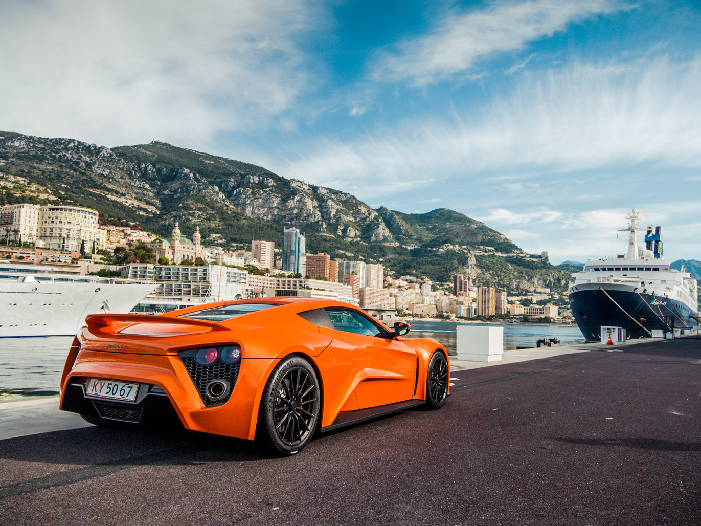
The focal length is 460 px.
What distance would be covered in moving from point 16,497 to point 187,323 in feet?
4.41

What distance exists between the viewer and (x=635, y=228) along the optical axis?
49298mm

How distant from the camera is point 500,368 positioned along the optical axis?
33.9 feet

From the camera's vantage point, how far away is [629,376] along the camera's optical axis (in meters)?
9.23

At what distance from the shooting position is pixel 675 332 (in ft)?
145

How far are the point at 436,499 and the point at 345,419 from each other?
135 centimetres

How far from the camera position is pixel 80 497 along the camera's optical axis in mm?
2395

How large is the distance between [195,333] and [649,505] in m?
2.85

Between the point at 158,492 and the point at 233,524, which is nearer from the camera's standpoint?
the point at 233,524

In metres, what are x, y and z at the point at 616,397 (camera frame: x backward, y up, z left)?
(-6.44, -1.88, -3.71)

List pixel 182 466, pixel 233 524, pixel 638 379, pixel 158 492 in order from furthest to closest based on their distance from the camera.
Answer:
pixel 638 379 > pixel 182 466 > pixel 158 492 > pixel 233 524

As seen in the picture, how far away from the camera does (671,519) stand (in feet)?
7.53

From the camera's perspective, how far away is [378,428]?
4.34 m

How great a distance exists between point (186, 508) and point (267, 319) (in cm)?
146

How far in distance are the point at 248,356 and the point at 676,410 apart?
5.32 meters

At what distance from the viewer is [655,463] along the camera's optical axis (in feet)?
10.9

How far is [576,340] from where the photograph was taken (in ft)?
204

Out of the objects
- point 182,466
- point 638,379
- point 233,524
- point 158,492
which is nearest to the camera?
point 233,524

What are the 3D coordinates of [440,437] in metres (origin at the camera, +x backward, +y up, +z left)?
(-3.99, -1.52, -0.78)

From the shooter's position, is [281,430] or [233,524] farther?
[281,430]

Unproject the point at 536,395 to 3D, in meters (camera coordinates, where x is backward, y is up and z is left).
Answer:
(-6.52, -1.87, -2.62)

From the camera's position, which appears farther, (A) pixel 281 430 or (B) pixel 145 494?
(A) pixel 281 430

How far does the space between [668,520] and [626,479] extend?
0.70 meters
